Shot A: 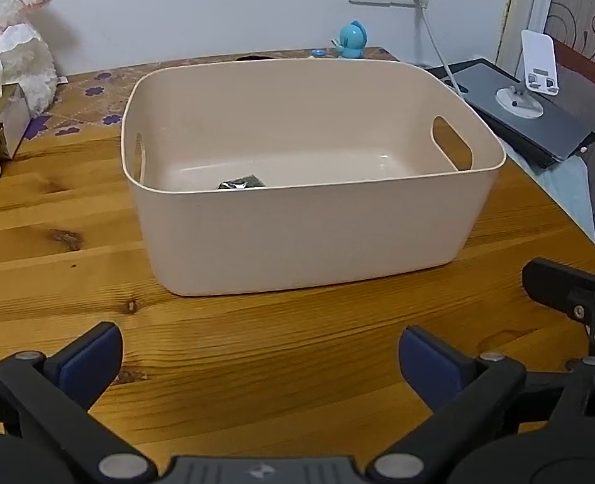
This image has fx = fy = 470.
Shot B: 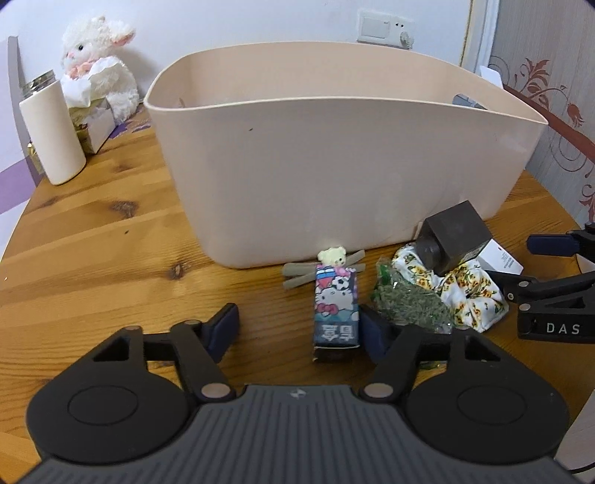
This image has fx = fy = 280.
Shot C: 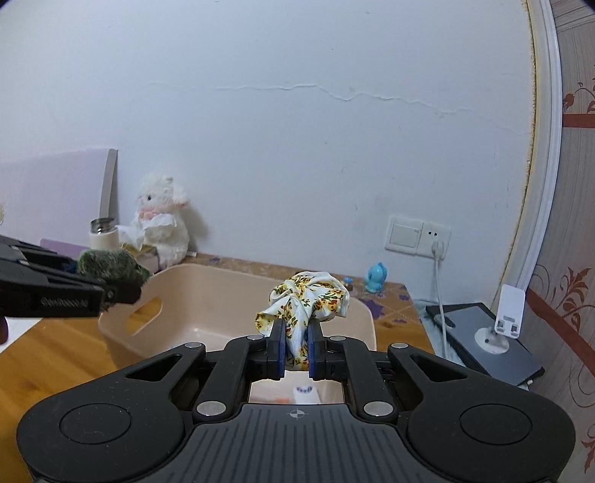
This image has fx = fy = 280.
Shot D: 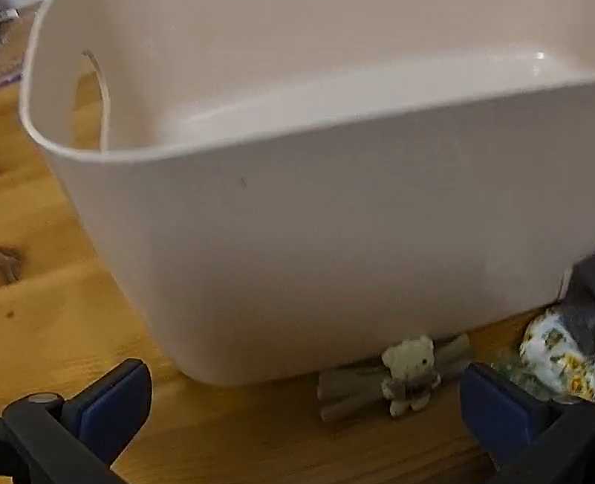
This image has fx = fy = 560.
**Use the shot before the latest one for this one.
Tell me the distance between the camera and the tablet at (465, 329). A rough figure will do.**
~595 millimeters

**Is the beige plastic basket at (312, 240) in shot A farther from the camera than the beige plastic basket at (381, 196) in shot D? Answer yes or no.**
Yes

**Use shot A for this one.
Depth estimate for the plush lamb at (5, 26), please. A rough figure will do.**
~499 millimeters

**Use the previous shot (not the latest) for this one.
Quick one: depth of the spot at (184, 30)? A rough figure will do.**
~582 millimeters

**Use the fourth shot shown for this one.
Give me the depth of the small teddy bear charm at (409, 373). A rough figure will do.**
~183 millimeters

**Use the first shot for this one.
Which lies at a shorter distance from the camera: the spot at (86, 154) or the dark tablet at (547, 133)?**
The spot at (86, 154)

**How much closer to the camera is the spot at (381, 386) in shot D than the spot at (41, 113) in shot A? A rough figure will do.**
400 millimeters

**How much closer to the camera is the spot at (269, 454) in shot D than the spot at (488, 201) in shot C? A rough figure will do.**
464 millimeters

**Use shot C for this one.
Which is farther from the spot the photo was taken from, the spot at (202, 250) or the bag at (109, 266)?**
The spot at (202, 250)

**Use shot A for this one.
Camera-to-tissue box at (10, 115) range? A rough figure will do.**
~500 millimeters

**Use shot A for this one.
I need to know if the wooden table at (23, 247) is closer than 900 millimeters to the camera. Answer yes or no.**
Yes

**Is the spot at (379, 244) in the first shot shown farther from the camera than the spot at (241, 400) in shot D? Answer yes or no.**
Yes

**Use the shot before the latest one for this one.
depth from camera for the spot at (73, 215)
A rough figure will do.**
~695 millimeters

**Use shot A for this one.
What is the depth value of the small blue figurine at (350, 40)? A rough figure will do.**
~739 millimeters

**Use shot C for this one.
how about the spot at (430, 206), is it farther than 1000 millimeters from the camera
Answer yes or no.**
No

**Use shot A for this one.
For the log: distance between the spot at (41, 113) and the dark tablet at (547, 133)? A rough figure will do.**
~842 millimeters

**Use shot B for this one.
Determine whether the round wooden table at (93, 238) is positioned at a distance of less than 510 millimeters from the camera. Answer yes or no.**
Yes

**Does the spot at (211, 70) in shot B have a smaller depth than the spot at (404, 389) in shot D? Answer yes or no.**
No

